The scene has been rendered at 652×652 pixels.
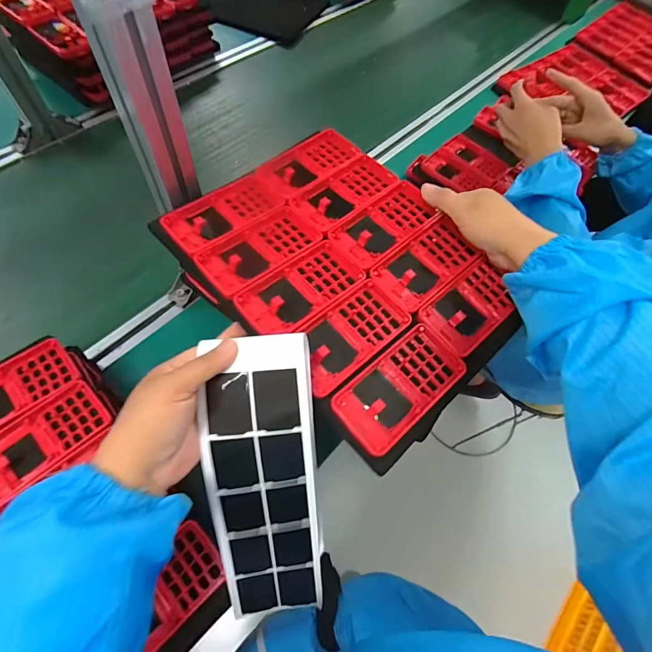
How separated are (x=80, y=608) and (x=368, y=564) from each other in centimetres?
85.7

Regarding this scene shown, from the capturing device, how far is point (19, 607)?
0.180 m

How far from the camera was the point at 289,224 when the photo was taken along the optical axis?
41.2cm

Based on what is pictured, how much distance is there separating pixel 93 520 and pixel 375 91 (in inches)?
42.58

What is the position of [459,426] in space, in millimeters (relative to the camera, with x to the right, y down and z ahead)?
(445, 336, 1242)

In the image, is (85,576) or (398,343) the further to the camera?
(398,343)

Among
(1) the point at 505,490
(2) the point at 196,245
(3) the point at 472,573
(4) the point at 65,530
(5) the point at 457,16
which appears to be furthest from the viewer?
(1) the point at 505,490

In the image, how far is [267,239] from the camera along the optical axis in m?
0.395

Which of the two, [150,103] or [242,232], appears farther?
[242,232]

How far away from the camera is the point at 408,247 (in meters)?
0.393

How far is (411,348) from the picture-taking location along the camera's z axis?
0.358 metres

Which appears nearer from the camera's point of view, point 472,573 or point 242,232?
point 242,232

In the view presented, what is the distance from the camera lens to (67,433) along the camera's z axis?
14.92 inches

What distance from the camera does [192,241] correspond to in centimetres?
38.4

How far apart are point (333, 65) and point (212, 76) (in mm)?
307

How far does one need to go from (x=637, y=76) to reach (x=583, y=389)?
1234mm

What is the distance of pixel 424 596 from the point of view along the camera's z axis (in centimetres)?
40.5

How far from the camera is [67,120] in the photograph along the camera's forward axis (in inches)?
27.58

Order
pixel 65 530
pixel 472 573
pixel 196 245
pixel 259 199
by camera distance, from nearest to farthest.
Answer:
pixel 65 530
pixel 196 245
pixel 259 199
pixel 472 573

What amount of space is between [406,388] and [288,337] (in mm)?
122

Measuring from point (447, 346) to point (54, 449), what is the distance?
40.1 cm

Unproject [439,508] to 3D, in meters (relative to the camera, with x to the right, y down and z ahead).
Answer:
(0.275, 0.444, 0.903)

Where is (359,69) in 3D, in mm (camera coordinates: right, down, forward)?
(86, -664, 962)
